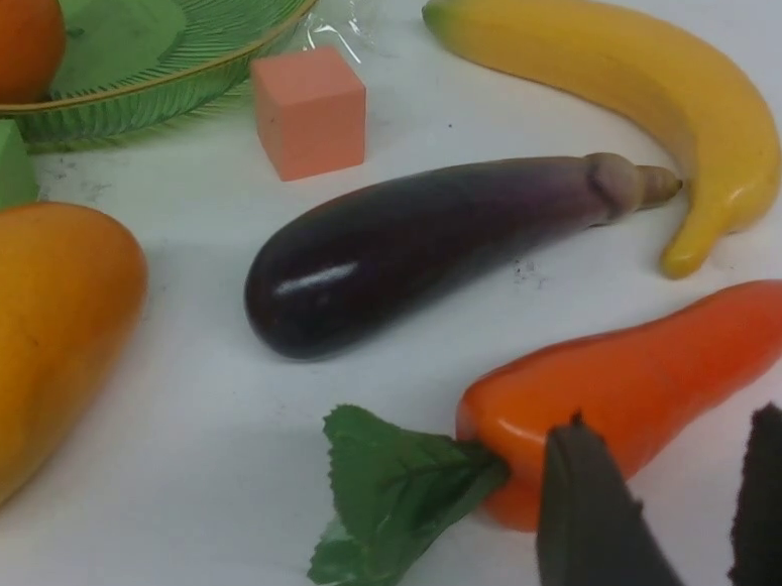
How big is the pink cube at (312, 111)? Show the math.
Real size ~ 4.7 cm
Edges: (300, 51), (324, 172)
Size in pixels = sqrt((324 - 300)**2 + (172 - 51)**2) = 123 px
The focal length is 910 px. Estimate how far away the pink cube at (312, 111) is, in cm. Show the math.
Depth = focal length * real size / size in pixels = 910 * 4.7 / 123 = 34.8 cm
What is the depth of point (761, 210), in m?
0.311
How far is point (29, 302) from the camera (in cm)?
24.1
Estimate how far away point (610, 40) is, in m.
0.364
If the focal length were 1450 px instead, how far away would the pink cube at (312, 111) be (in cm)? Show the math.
Depth = focal length * real size / size in pixels = 1450 * 4.7 / 123 = 55.4 cm
